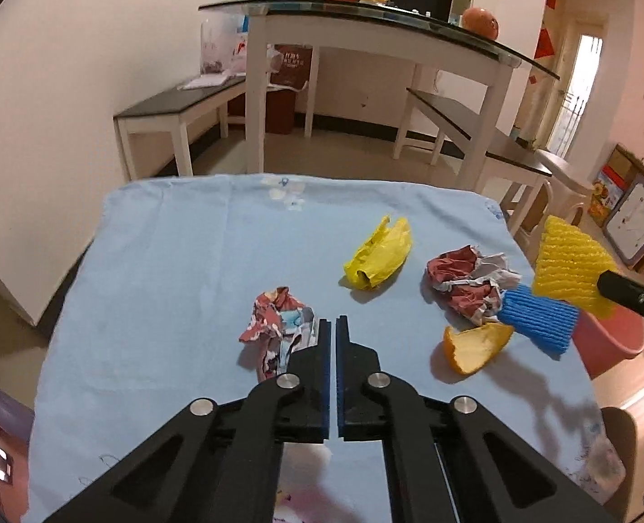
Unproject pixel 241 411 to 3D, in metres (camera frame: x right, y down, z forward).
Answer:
(-0.021, 0.040, 0.064)

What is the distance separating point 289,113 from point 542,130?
9.551 feet

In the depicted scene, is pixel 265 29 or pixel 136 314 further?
pixel 265 29

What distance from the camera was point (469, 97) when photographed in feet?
4.60

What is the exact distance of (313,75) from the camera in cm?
135.7

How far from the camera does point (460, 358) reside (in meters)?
0.19

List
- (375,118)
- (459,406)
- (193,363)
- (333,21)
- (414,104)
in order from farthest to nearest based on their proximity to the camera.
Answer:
(375,118), (414,104), (333,21), (193,363), (459,406)

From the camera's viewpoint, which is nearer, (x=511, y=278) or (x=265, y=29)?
(x=511, y=278)

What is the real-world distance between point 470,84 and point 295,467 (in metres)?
1.99

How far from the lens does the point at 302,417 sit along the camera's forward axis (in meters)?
0.07

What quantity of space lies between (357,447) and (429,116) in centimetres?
125.4

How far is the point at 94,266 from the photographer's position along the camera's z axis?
0.21 metres

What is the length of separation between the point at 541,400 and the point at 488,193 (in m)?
1.58

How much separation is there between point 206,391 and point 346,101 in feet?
6.01

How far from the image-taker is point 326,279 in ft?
0.79

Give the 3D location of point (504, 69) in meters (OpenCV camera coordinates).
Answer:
(0.427, -0.451, 0.433)

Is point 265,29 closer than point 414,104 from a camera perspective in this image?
Yes

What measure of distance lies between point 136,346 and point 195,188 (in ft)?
0.63

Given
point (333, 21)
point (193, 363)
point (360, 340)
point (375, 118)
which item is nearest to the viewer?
point (193, 363)

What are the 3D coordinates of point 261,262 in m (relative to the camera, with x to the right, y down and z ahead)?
(-0.055, 0.001, 0.247)

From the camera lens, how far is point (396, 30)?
1.412ft

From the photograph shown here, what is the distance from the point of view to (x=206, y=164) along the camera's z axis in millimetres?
1315

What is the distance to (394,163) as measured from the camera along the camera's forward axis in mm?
1502
